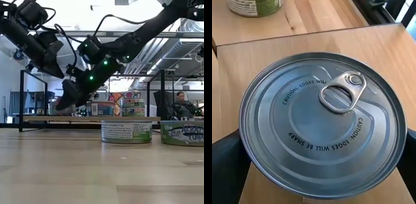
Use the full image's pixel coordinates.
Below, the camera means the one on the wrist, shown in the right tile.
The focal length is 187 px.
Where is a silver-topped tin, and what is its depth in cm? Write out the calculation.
Position in the image: (322, 124)
Edges: (241, 101), (403, 149)
Size in the image = sqrt((403 - 241)^2 + (149 - 101)^2) = 169 px
True size: about 7.6 cm
Depth = focal length * true size / size in the image = 187 * 7.6 / 169 = 8.4 cm
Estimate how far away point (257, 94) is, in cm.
8.7
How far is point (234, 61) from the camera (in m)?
0.162
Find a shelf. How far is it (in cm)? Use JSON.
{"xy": [371, 49], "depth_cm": 18.4}
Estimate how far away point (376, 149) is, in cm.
8.0
